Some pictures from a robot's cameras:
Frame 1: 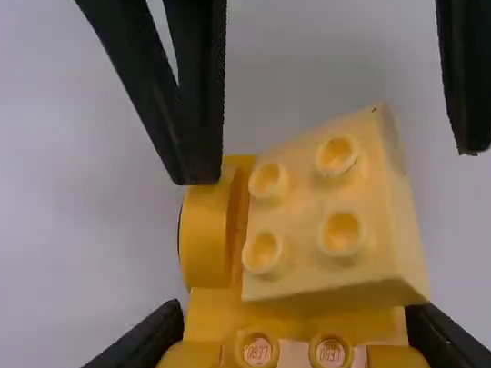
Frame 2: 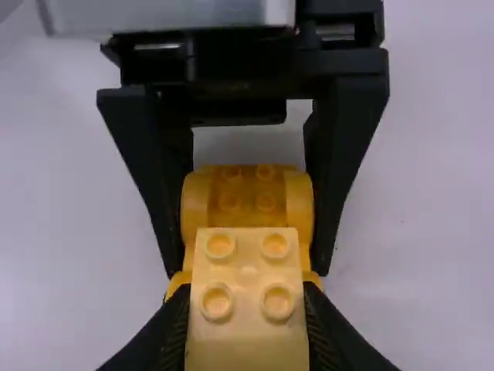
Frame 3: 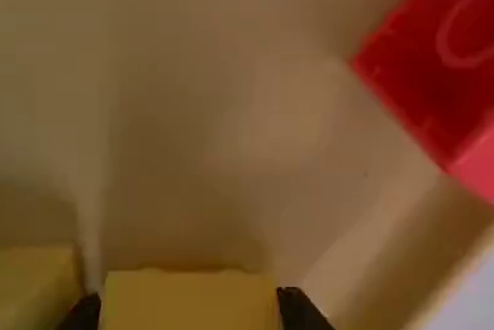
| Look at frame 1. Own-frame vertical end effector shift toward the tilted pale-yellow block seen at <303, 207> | Up |
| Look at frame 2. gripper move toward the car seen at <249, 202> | Left by 0.0 cm / up by 1.2 cm / forward by 4.2 cm |
